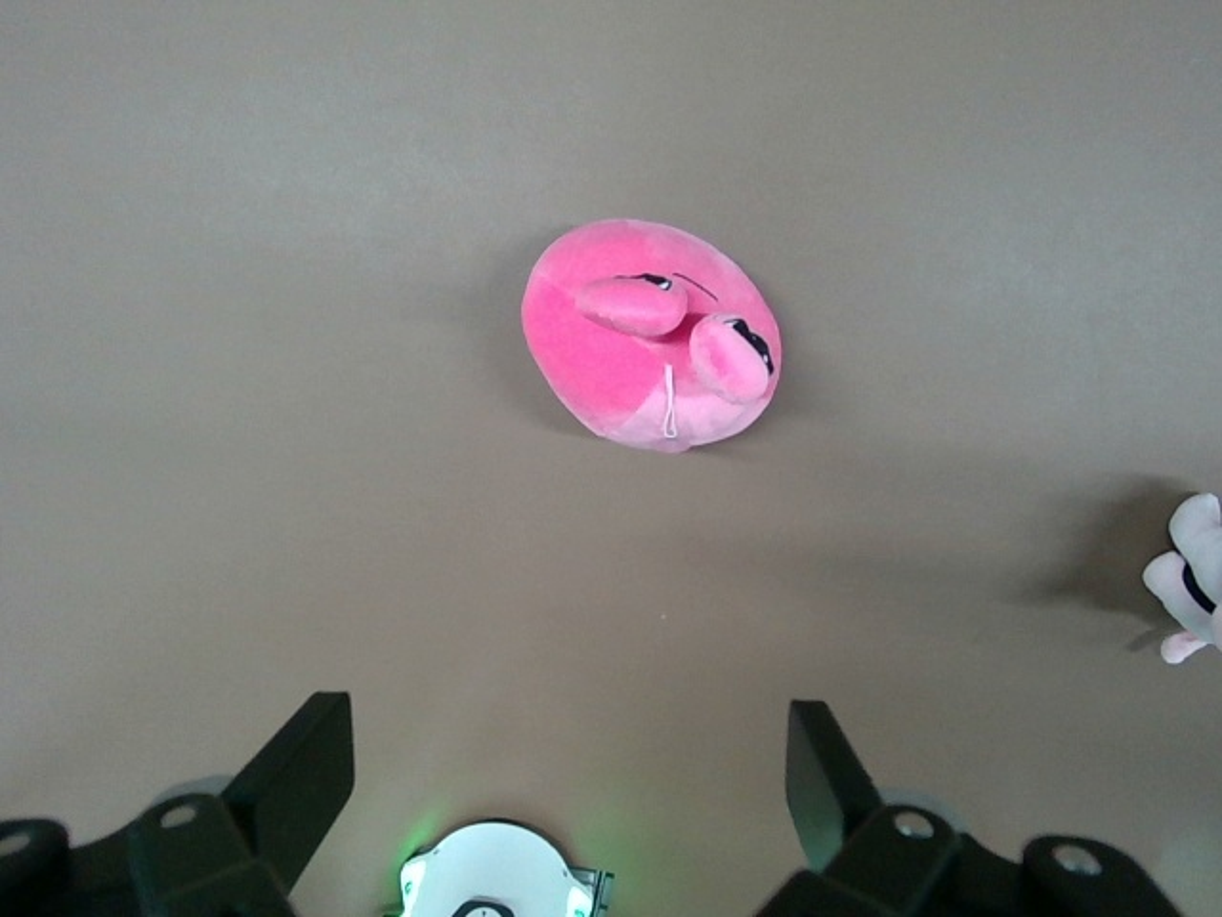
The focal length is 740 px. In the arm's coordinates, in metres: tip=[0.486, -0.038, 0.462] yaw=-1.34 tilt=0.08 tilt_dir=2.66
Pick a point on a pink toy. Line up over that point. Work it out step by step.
Pink toy: at (652, 333)
Where the gripper would land: (634, 458)
Error right in the image ≈ 0.017 m
Error up in the image ≈ 0.097 m
Image right, in the arm's axes = (cos(yaw), sin(yaw)) = (cos(-1.34), sin(-1.34)) = (0.229, -0.973)
Image up, in the arm's axes = (-sin(yaw), cos(yaw)) = (0.973, 0.229)
Move = error right × image right + error up × image up = 0.017 × (0.229, -0.973) + 0.097 × (0.973, 0.229) = (0.098, 0.006) m
Goal = tip + move = (0.486, -0.038) + (0.098, 0.006) = (0.584, -0.032) m
Distance to move = √(0.098² + 0.006²) = 0.098 m
Already lined up (within 0.02 m)? 0.098 ≥ 0.02, so no
